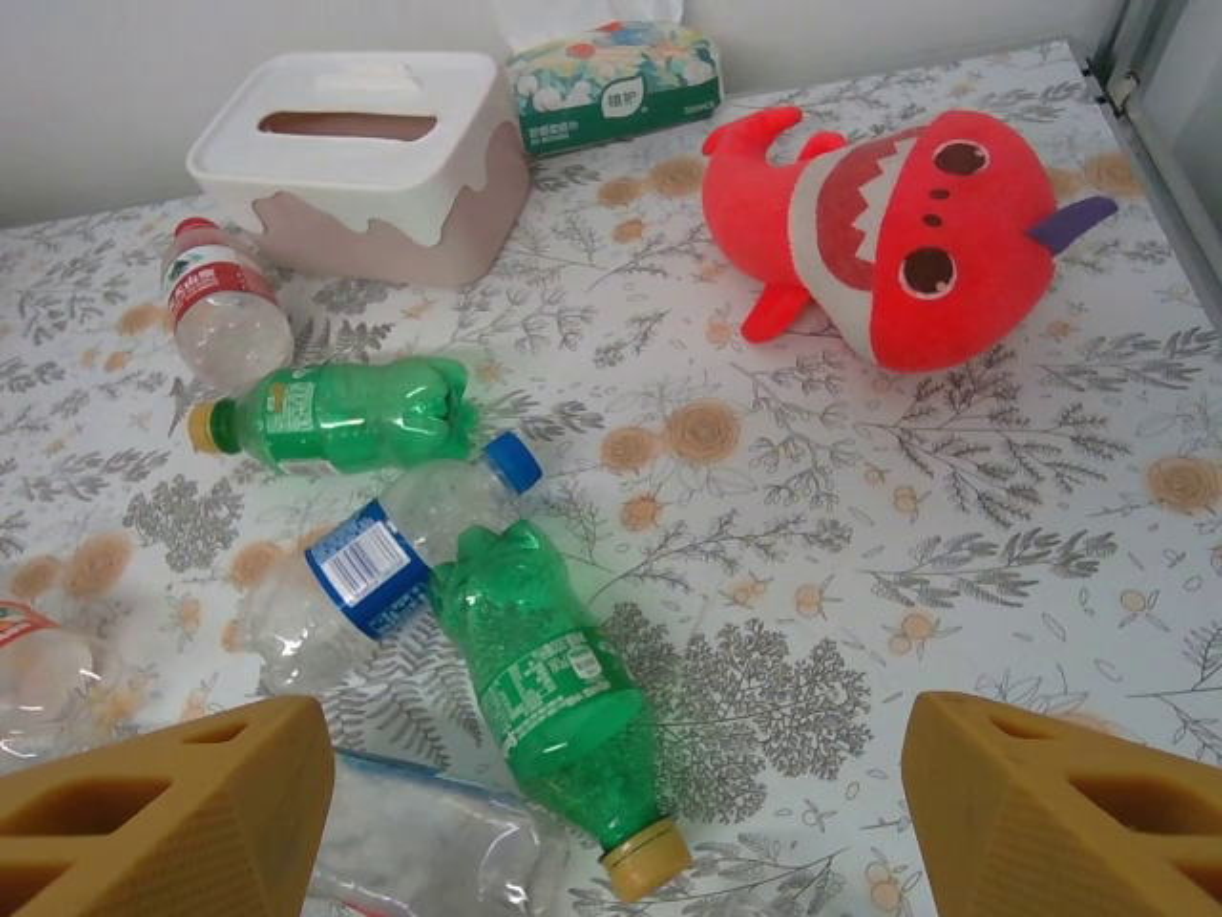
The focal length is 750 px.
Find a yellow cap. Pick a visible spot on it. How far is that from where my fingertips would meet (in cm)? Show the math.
Where the fingertips would meet: at (617, 731), depth: about 9.4 cm
Yellow cap: at (648, 862), depth: about 26.7 cm
Ahead = object depth - fingertip depth = 26.7 - 9.4 = 17.3 cm
Right of the fingertips: about 1.2 cm
Down from the fingertips: about 11.0 cm
Total distance = sqrt(ahead^2 + right^2 + down^2) = sqrt(17.3^2 + 1.2^2 + 11.0^2) = 20.5 cm
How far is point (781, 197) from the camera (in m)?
0.383
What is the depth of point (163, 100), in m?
0.592
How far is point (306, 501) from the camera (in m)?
0.430
